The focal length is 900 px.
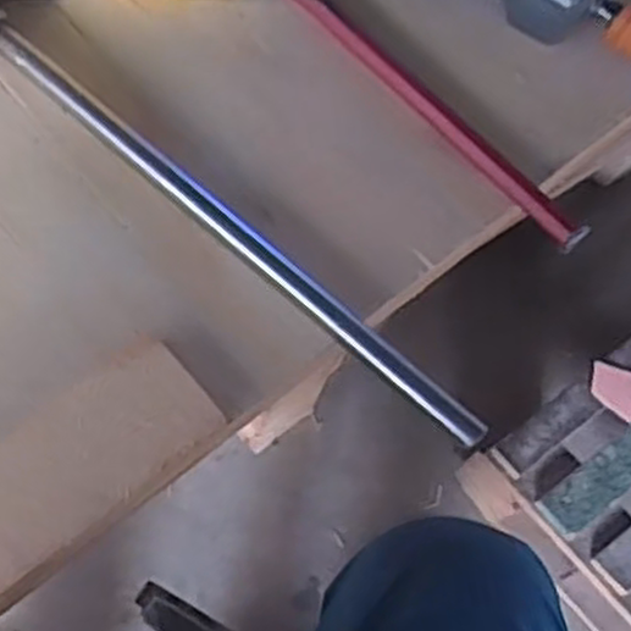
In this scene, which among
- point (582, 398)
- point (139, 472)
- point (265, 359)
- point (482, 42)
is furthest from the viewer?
point (582, 398)

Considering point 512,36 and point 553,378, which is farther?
point 553,378

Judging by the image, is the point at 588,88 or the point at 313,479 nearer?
the point at 588,88

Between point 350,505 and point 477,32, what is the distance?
64.8cm

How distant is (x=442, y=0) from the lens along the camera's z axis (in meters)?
0.56

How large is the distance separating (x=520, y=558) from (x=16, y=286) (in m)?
0.38

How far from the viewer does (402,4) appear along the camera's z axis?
56.4 centimetres

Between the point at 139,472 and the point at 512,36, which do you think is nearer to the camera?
the point at 139,472

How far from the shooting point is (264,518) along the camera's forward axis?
1049 millimetres

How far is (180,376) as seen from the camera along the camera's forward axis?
41.9 centimetres

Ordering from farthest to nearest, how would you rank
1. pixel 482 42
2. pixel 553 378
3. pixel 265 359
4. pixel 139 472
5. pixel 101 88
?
pixel 553 378
pixel 482 42
pixel 101 88
pixel 265 359
pixel 139 472

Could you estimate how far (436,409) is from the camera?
44.1 centimetres

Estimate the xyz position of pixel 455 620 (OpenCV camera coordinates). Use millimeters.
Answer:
(86, 191, 557)

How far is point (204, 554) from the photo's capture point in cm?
100.4

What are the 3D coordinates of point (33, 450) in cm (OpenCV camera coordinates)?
(-13.0, 6.2, 39.5)

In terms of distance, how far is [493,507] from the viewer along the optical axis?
102.7 cm

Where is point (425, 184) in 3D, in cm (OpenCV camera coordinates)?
(5.6, -6.7, 50.7)

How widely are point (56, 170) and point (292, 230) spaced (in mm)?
128

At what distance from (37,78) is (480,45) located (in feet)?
0.82

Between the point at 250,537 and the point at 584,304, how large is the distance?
0.50 metres

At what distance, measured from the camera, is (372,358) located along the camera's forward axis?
1.457 ft

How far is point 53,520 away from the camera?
1.258 feet

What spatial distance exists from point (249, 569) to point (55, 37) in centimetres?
68.6
